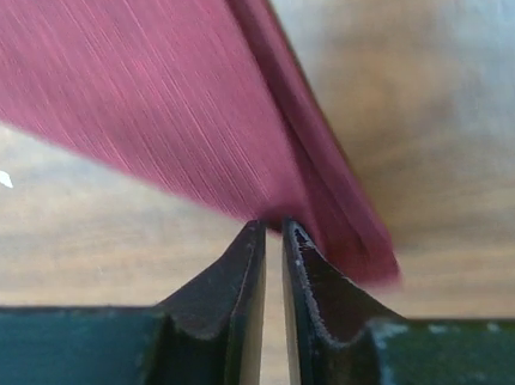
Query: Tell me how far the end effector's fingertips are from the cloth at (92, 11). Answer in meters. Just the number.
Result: 0.082
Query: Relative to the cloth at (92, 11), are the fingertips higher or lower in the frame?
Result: lower
